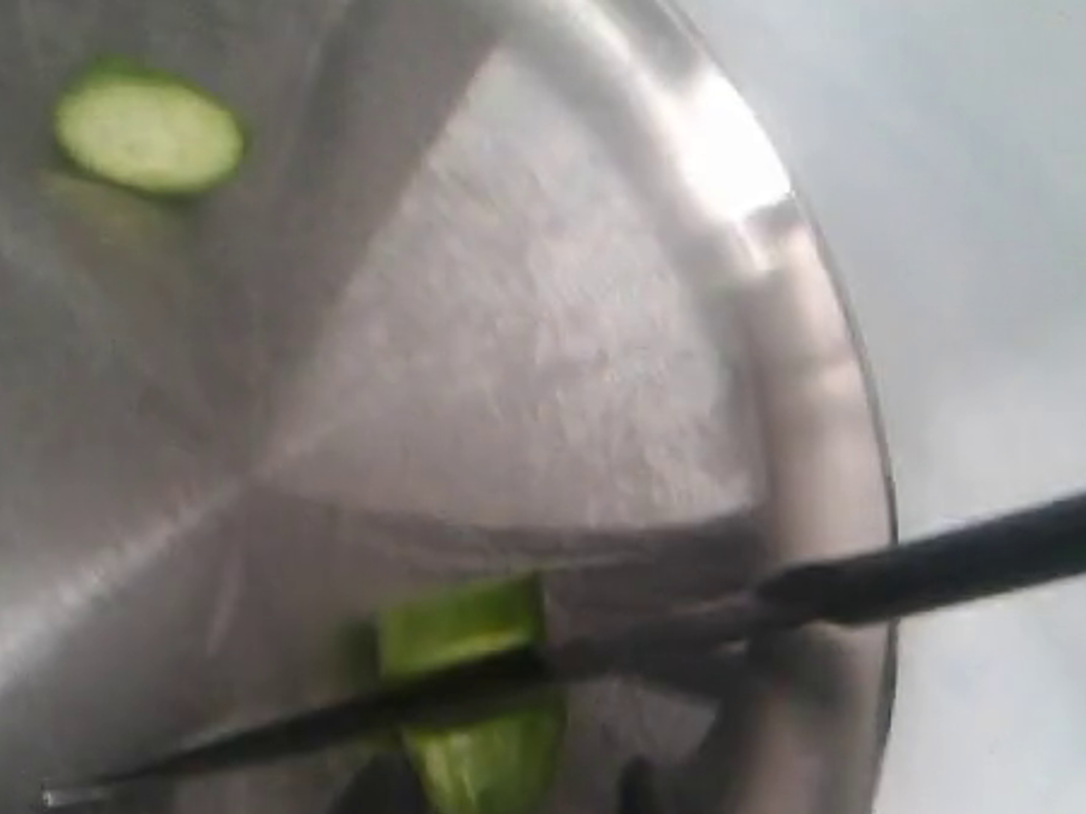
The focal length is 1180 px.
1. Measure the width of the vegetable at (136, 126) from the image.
18 mm
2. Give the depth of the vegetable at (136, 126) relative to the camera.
172 mm
